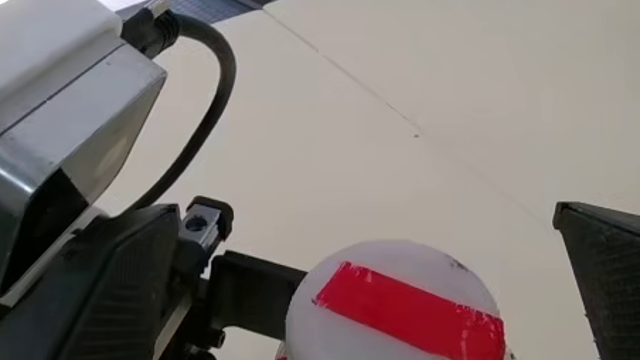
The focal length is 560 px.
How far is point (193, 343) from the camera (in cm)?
15.5
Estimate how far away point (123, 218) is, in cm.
7.9
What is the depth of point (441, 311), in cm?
9.1
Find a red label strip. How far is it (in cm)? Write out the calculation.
Pixel: (436, 325)
Edge pixels: (331, 278), (504, 353)
Size in the image = √((504 − 331)² + (353 − 278)²) = 189 px
Physical size ≈ 3.0 cm
Distance = focal length × physical size / size in the image = 560 × 3.0 / 189 = 8.9 cm
